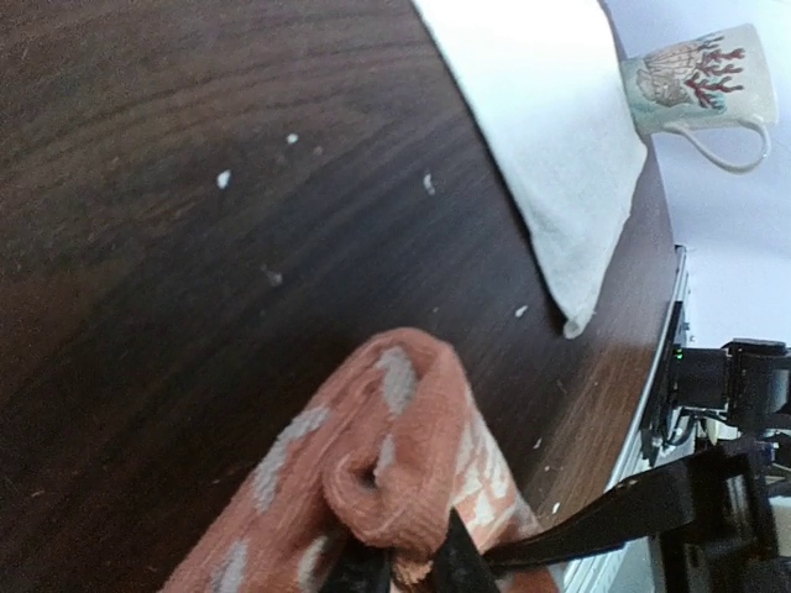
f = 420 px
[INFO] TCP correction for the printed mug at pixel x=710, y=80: 243 mm to the right, then 156 mm up
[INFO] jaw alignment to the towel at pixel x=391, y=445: 4 mm to the left, then 29 mm up
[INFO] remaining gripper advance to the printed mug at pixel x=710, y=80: 234 mm
